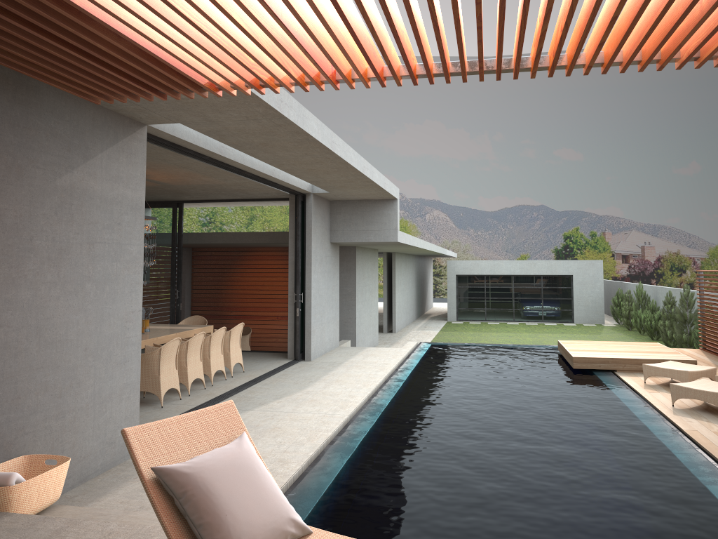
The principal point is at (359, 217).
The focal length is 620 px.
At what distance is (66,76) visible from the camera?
13.4 ft

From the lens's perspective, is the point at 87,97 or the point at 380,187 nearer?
the point at 87,97

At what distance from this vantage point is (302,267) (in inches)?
484

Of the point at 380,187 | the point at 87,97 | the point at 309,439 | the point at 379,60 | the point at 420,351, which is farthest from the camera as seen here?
the point at 420,351

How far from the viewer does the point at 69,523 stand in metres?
3.70

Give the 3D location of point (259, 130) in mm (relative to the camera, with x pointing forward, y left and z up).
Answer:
(6613, 1066, 923)

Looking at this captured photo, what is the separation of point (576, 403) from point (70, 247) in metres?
6.57

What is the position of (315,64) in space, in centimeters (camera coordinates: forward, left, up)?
(383, 27, 95)

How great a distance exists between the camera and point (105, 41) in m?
3.55

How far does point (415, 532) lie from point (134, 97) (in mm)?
3728

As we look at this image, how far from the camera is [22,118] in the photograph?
15.2 ft

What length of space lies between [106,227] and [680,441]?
6.19 m

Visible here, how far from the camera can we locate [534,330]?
23999 mm

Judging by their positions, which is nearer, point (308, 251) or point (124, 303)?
point (124, 303)

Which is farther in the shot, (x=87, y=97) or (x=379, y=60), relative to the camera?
(x=87, y=97)

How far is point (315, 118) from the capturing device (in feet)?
23.0

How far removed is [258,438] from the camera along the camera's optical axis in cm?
662

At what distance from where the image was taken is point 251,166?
9.09 metres

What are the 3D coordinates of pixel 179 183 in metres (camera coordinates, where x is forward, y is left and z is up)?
(10.81, 3.13, 0.59)

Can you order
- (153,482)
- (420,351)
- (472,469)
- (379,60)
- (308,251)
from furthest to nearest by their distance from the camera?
(420,351)
(308,251)
(472,469)
(379,60)
(153,482)

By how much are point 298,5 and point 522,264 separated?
2618 centimetres

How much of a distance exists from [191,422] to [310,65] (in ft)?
7.63

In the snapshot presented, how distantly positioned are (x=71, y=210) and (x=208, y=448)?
9.81 feet
